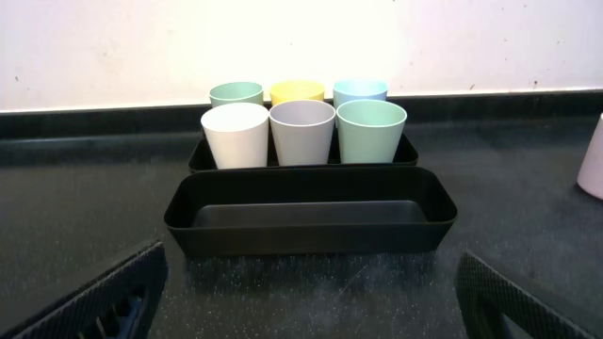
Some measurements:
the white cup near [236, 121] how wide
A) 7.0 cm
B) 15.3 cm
A
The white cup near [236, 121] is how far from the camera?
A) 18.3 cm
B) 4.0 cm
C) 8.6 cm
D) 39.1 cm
D
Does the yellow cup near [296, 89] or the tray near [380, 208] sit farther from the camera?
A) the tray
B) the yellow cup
B
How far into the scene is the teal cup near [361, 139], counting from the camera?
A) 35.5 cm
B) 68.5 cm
A
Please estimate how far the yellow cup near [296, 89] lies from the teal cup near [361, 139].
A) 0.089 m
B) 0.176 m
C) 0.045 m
B
